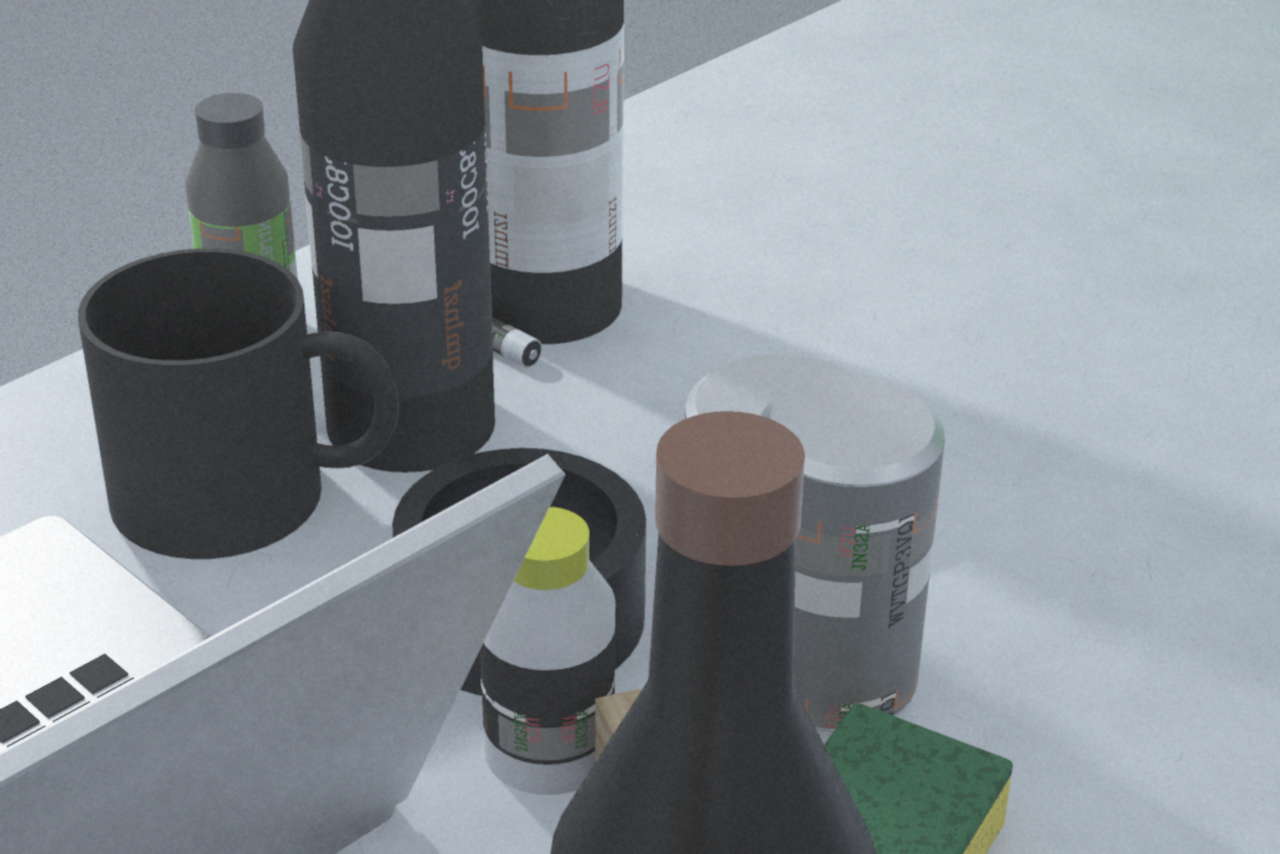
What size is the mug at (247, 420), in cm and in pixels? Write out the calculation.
Actual span ≈ 12.7 cm
Edge pixels: (219, 248), (268, 545)
Apparent span = √((268 − 219)² + (545 − 248)²) = 301 px
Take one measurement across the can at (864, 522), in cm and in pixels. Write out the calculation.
Actual span ≈ 12.8 cm
Edge pixels: (847, 375), (888, 713)
Apparent span = √((888 − 847)² + (713 − 375)²) = 340 px
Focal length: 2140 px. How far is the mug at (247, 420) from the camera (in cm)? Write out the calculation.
Distance from the camera = focal length × actual span ÷ apparent span = 2140 × 12.7 ÷ 301 = 90.3 cm
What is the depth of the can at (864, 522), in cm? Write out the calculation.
Distance from the camera = focal length × actual span ÷ apparent span = 2140 × 12.8 ÷ 340 = 80.6 cm
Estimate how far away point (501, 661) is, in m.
0.745
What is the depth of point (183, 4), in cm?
296.4
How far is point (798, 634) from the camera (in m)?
0.776
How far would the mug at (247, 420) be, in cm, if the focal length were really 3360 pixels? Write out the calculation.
Distance from the camera = focal length × actual span ÷ apparent span = 3360 × 12.7 ÷ 301 = 141.8 cm
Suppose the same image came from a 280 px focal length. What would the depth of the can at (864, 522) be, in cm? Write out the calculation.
Distance from the camera = focal length × actual span ÷ apparent span = 280 × 12.8 ÷ 340 = 10.5 cm
